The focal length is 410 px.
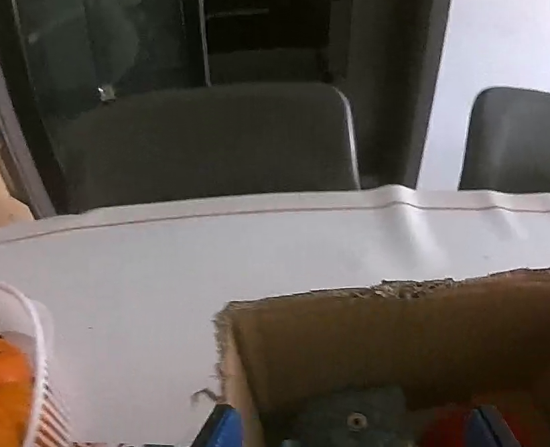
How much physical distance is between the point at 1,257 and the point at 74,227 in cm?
12.0

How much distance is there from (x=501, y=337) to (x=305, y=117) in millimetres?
333

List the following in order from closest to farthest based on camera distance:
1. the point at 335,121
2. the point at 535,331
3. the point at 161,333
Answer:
1. the point at 535,331
2. the point at 161,333
3. the point at 335,121

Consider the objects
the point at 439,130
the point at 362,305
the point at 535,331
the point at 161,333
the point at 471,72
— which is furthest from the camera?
the point at 439,130

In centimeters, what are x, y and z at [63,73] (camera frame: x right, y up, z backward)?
(-76.4, 56.1, -127.0)

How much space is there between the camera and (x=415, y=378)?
22.9cm

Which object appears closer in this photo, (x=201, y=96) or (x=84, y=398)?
(x=84, y=398)

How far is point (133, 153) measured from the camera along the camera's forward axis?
0.487m

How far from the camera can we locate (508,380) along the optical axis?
0.819 ft

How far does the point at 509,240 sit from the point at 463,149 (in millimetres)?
1061

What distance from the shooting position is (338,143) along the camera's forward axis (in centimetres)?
47.3

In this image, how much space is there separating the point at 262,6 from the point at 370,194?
8.063 feet

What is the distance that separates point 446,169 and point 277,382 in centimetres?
137.1

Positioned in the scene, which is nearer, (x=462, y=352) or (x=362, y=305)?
(x=362, y=305)

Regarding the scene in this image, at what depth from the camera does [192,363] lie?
1.076 ft

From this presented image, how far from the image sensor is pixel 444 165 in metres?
1.400

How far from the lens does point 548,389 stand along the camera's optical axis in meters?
0.246

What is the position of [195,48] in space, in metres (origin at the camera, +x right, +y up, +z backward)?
(-0.271, 0.567, -1.235)

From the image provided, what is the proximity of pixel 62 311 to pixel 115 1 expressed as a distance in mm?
1135

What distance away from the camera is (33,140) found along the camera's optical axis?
1418mm

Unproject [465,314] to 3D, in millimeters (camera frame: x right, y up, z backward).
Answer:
(97, -45, -191)

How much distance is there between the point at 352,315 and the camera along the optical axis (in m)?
0.184

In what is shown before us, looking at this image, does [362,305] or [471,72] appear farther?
[471,72]
